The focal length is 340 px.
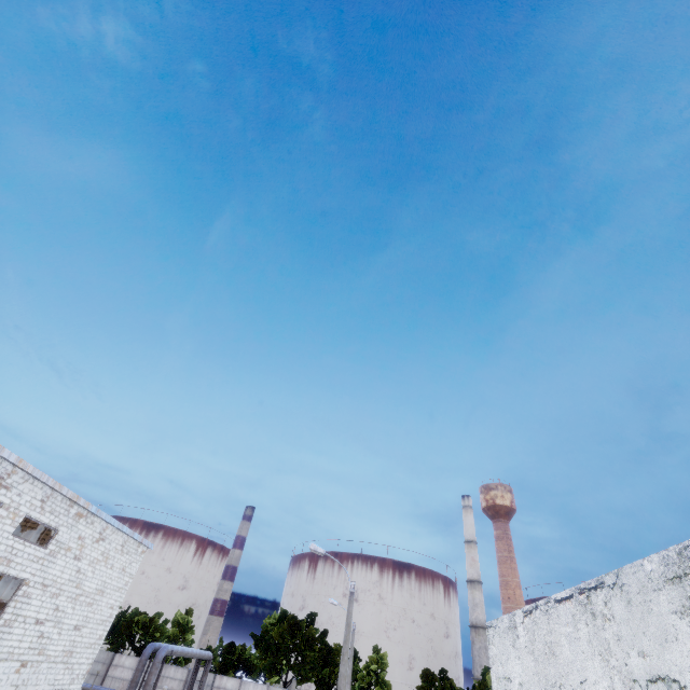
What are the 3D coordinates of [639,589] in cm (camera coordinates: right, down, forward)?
(529, 438, 619)

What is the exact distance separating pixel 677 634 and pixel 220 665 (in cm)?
4918

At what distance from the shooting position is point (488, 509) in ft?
256

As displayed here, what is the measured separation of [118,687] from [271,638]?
1596 centimetres

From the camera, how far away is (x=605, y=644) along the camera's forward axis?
6934mm

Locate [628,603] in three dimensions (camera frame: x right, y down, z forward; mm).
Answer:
(5281, 4818, 6438)

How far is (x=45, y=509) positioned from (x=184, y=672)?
99.2 feet

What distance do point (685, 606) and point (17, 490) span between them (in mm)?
26180

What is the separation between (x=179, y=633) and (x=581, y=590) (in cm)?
5024

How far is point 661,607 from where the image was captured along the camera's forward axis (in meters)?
5.71

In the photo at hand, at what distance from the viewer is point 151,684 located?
24.1 m

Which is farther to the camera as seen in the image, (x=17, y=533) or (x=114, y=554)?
(x=114, y=554)

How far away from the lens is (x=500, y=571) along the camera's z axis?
70.4 m

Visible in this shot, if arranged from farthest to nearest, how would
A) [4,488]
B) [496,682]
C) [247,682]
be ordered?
1. [247,682]
2. [4,488]
3. [496,682]

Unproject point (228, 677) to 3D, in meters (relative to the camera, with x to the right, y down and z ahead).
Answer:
(-12.33, 35.07, 36.38)

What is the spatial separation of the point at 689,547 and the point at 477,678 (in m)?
106

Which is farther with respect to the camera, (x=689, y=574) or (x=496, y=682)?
(x=496, y=682)

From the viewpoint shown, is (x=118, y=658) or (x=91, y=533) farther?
(x=118, y=658)

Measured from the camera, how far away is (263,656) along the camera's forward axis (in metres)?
38.9

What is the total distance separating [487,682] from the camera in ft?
127

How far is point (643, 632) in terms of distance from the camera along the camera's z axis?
19.8 ft

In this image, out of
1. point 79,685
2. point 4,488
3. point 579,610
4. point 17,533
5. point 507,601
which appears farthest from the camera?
point 507,601

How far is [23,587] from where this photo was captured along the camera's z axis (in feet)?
62.2
